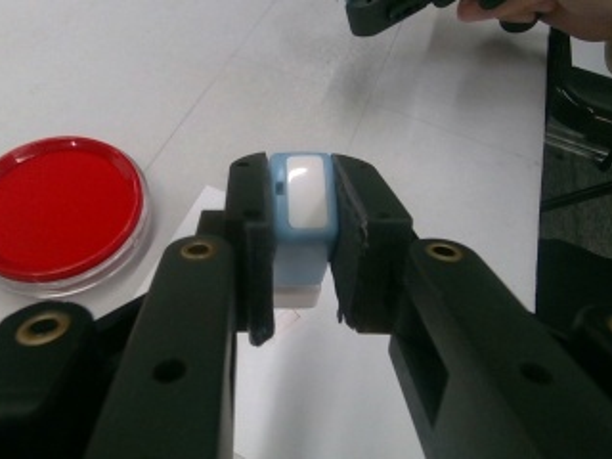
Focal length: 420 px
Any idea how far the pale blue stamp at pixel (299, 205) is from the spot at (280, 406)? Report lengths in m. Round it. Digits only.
0.10
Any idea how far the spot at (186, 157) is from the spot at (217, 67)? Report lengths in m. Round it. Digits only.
0.08
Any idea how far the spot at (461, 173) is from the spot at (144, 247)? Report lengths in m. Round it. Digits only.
0.18
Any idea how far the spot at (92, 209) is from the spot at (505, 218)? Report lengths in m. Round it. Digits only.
0.21
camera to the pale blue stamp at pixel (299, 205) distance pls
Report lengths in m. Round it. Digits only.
0.10
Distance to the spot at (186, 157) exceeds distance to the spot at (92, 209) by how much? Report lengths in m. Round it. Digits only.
0.04
